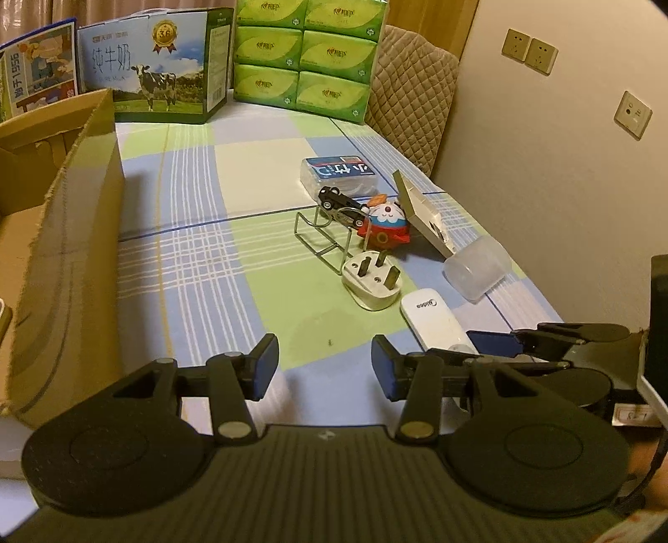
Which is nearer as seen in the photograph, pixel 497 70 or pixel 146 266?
pixel 146 266

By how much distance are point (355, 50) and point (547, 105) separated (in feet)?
1.802

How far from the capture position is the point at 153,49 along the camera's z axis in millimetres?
349

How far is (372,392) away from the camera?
0.212 m

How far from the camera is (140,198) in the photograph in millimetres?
313

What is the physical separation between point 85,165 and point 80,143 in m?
0.019

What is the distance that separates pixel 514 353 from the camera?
0.199 meters

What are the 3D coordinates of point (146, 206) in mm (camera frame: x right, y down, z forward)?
(-202, -66, 305)

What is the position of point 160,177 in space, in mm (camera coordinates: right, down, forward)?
(-209, -110, 344)

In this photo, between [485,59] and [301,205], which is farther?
[485,59]

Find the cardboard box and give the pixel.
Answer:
(71,234)

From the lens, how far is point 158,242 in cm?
27.5

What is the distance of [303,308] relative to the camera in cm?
25.5

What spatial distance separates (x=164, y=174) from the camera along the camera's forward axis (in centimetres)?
35.0

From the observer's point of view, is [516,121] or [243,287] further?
[516,121]

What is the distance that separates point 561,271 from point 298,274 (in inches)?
30.45

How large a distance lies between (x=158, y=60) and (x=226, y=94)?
179 millimetres

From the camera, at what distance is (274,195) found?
35.4 cm
